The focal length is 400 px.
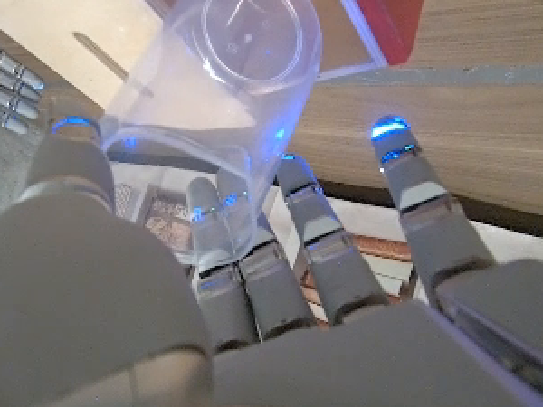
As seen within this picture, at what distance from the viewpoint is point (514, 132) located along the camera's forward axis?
38.6cm

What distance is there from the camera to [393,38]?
0.634 ft

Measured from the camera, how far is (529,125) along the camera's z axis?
1.224 feet

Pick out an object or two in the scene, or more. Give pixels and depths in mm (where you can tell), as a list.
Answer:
- box (89,9): 206 mm
- measuring cup (223,66)

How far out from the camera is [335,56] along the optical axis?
21.9 centimetres

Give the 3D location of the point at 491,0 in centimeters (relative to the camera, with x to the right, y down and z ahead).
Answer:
(12.6, -11.0, 28.1)

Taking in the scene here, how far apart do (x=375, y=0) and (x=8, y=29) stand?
0.769 ft

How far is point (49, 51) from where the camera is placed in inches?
10.22

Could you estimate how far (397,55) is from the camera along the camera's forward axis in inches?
7.87

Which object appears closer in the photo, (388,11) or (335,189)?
(388,11)

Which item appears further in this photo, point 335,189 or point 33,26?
point 335,189

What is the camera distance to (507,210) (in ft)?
1.667

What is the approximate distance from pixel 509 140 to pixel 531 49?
0.106 m

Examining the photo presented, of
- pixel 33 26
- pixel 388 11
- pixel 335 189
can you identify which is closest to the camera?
pixel 388 11

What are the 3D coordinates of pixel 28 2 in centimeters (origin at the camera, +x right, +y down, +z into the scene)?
(-14.2, -10.8, 21.6)

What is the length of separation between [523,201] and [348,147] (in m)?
0.181

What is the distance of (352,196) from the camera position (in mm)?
590

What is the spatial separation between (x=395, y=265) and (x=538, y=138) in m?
0.184
